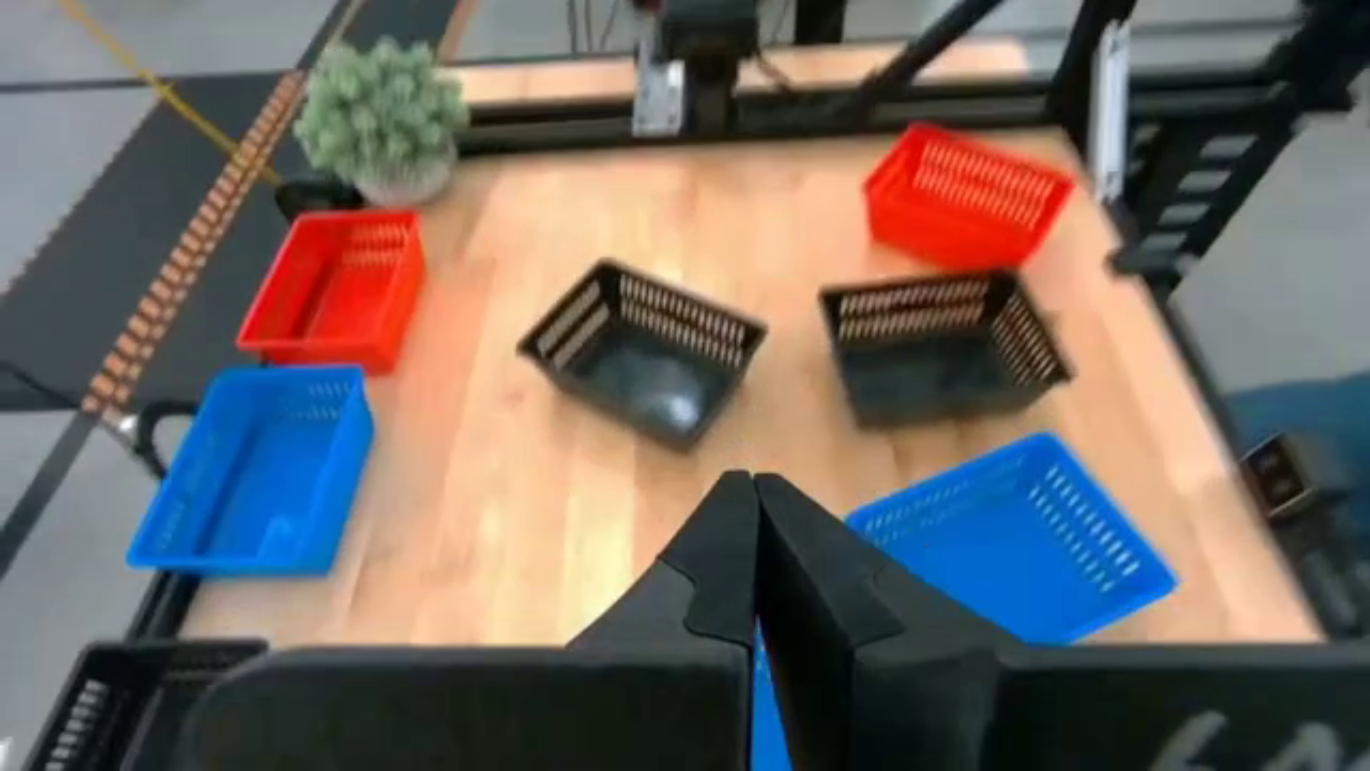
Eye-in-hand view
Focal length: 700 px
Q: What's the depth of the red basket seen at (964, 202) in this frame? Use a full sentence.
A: The red basket seen at (964, 202) is at a depth of 25.4 in.
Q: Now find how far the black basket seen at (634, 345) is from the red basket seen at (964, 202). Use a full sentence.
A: The estimated distance from the black basket seen at (634, 345) to the red basket seen at (964, 202) is 13.4 in.
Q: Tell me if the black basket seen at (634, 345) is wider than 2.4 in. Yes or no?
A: Yes.
